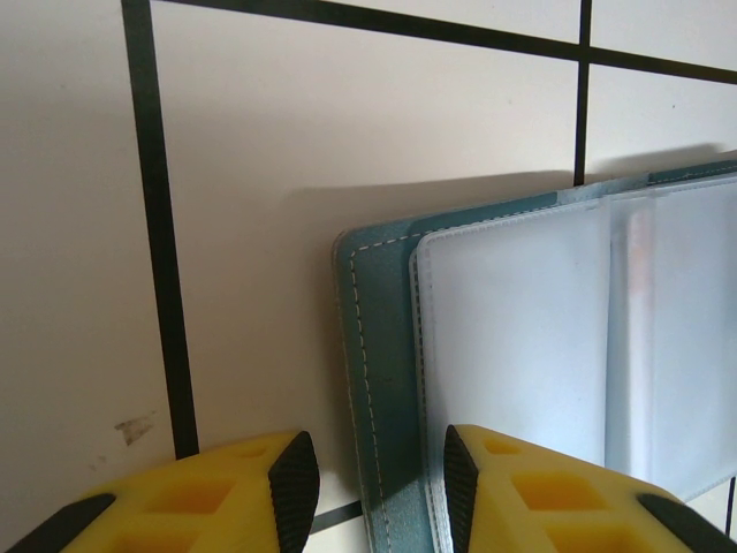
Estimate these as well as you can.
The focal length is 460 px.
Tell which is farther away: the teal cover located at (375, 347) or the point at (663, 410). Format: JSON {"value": "point at (663, 410)"}
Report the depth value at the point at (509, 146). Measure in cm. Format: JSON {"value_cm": 10.5}
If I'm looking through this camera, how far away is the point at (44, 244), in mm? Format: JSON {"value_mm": 67}
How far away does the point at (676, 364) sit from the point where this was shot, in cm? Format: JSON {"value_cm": 13.3}
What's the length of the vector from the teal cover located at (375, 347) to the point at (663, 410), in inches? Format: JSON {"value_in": 4.0}
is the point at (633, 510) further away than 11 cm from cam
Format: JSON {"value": false}
